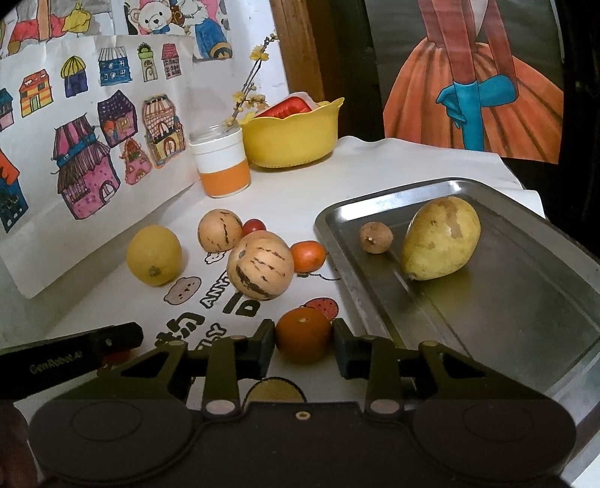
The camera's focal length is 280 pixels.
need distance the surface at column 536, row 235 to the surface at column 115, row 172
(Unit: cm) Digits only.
45.0
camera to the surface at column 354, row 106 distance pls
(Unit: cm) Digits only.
70.9
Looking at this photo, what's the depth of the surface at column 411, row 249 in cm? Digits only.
17.7
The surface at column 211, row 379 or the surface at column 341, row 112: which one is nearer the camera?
surface at column 211, row 379
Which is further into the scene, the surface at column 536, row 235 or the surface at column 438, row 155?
surface at column 438, row 155
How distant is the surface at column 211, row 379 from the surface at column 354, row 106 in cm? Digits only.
81.5
